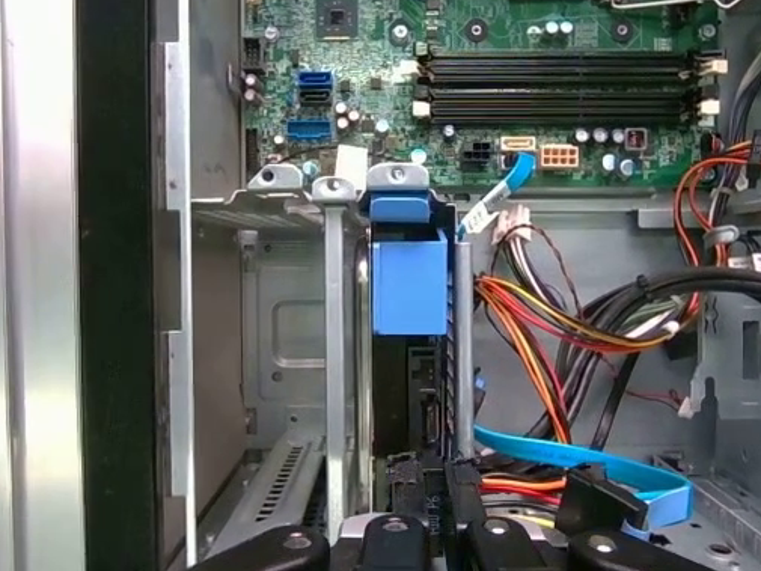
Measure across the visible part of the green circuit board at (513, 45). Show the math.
Real span: about 24.2 cm
Opposite edges: (247, 45), (718, 45)
Span in pixels = 718 - 247 = 471 px
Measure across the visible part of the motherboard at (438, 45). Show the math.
Real span: about 24.4 cm
Opposite edges: (244, 45), (719, 45)
Span in pixels = 719 - 244 = 475 px
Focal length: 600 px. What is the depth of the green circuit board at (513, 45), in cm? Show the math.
Depth = focal length * real span / span in pixels = 600 * 24.2 / 471 = 30.8 cm
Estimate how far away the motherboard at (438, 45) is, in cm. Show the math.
Depth = focal length * real span / span in pixels = 600 * 24.4 / 475 = 30.8 cm
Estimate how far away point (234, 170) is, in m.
0.297
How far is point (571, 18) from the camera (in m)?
0.306
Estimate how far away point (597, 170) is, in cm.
30.7
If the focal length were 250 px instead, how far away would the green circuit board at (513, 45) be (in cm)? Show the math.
Depth = focal length * real span / span in pixels = 250 * 24.2 / 471 = 12.8 cm
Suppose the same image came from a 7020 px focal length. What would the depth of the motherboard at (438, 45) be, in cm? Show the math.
Depth = focal length * real span / span in pixels = 7020 * 24.4 / 475 = 360.6 cm
